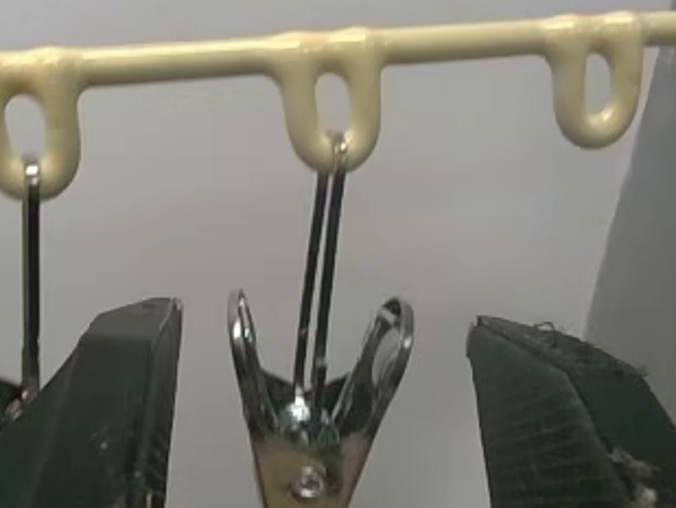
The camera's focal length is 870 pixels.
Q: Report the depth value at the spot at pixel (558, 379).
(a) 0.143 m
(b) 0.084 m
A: b
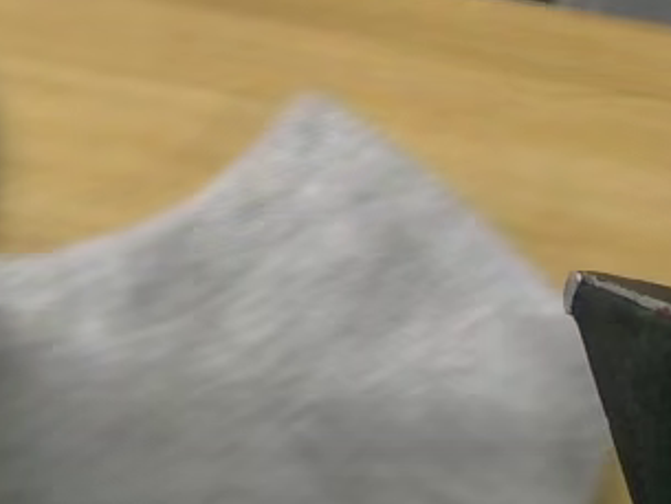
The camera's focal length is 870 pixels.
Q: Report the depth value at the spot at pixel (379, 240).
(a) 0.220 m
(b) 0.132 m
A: b
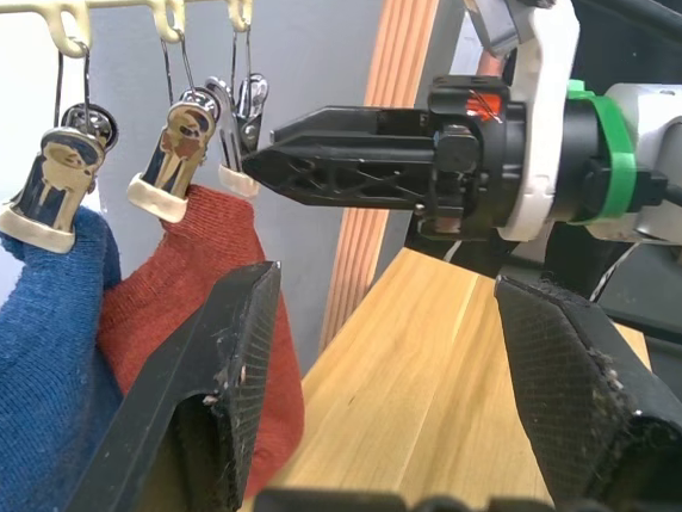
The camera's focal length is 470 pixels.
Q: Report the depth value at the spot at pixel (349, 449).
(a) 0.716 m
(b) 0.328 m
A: b
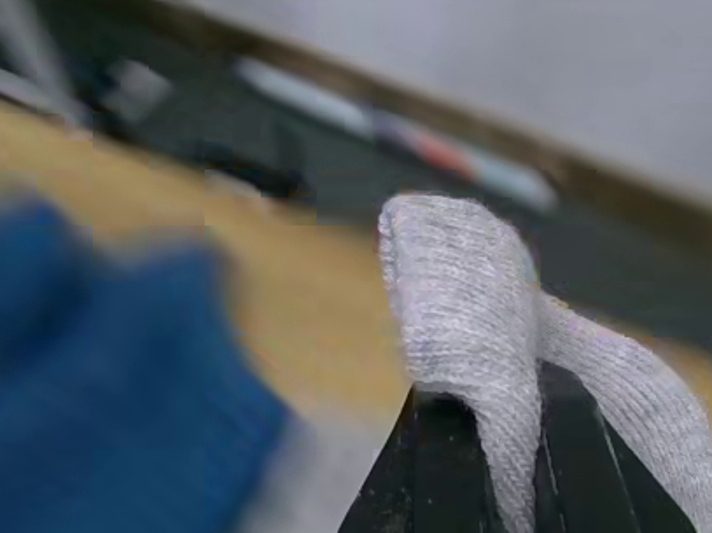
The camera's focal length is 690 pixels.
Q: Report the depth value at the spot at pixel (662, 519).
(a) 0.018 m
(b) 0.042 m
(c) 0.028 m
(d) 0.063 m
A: d
